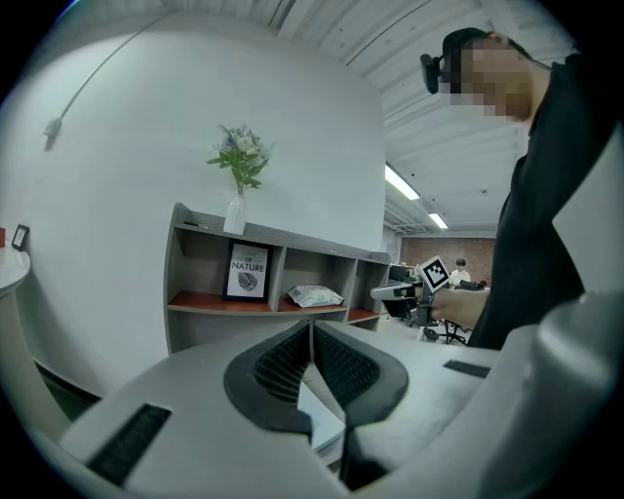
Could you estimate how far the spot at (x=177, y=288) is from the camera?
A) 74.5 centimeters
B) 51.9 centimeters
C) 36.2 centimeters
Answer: C) 36.2 centimeters
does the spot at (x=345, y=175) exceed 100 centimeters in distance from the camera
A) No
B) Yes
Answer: A) No
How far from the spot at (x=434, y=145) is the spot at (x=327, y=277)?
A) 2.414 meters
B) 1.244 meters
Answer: A) 2.414 meters
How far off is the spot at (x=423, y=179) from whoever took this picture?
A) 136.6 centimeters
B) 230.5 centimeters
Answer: B) 230.5 centimeters
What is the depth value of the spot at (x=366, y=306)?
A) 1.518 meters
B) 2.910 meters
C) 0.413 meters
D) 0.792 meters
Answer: D) 0.792 meters
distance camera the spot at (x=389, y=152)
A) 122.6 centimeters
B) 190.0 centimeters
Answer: B) 190.0 centimeters
